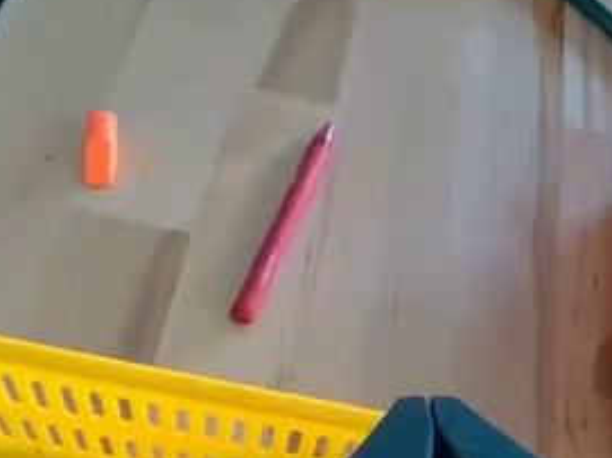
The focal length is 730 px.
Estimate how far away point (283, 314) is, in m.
0.242
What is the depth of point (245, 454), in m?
0.193
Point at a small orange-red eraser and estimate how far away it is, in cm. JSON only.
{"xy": [98, 154], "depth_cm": 24.9}
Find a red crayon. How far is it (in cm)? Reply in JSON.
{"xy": [254, 292], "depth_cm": 23.9}
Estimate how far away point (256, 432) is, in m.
0.180
